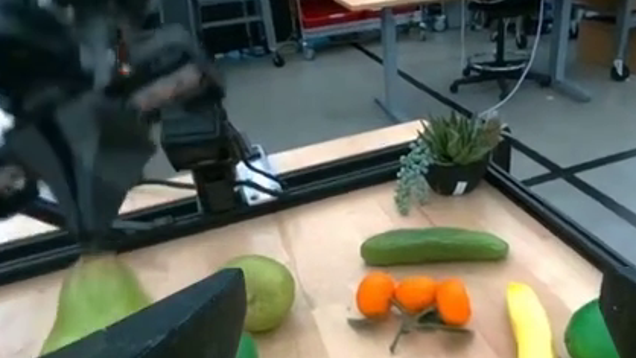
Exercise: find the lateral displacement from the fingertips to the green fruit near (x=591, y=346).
16.0 centimeters right
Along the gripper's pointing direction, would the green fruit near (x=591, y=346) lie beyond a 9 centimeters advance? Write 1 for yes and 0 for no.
1
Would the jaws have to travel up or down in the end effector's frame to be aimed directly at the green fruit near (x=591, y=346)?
Down
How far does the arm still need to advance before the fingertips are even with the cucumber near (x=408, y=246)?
Approx. 39.6 centimeters
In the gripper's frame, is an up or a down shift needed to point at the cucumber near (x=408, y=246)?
Down
